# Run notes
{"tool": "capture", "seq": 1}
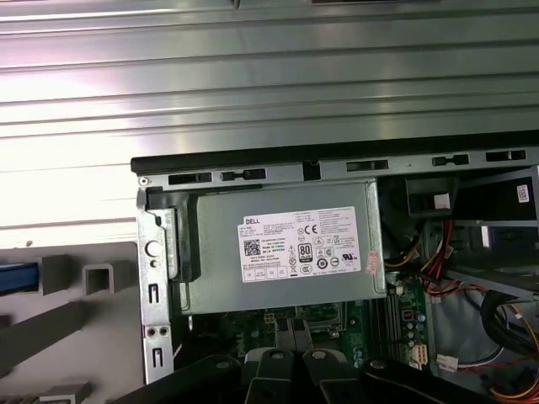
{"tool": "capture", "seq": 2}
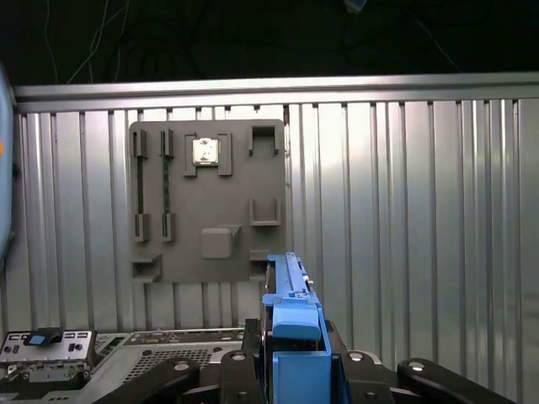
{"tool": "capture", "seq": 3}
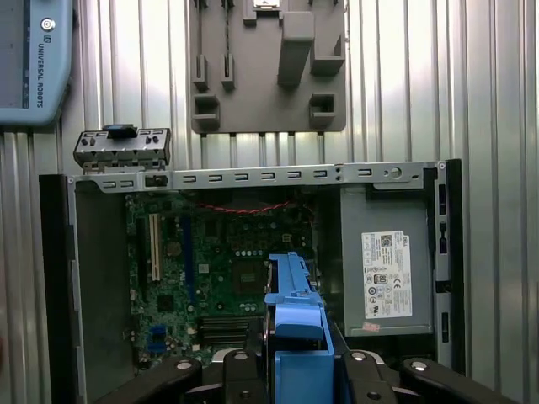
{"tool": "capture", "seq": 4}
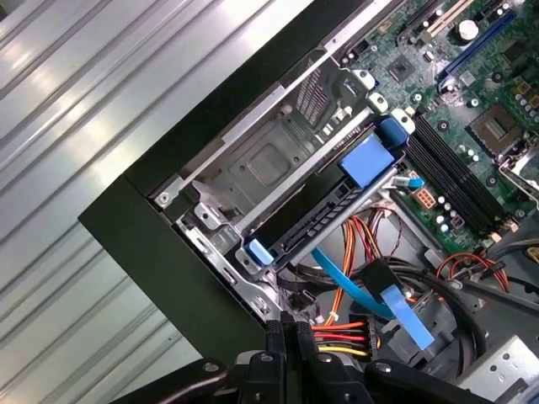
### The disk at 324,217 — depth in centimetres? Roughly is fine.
20

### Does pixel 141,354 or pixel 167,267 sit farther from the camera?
pixel 141,354

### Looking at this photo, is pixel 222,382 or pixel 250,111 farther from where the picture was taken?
pixel 250,111

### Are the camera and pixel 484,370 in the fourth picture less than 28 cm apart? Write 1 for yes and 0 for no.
1

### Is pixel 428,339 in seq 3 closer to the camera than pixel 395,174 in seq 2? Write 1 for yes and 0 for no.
1

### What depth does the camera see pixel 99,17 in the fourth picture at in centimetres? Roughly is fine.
35

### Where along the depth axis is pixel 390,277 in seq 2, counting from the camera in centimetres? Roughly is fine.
46

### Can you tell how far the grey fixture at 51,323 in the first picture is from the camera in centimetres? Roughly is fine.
31

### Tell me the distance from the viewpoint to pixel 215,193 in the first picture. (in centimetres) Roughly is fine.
22

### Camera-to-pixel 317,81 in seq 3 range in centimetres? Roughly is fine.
44

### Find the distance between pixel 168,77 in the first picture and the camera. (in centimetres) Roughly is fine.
38

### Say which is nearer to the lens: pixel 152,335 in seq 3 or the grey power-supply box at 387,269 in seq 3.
grey power-supply box at 387,269 in seq 3

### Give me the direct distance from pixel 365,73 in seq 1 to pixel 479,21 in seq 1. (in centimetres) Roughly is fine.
15

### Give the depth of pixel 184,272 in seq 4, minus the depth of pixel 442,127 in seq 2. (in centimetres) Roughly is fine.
-28

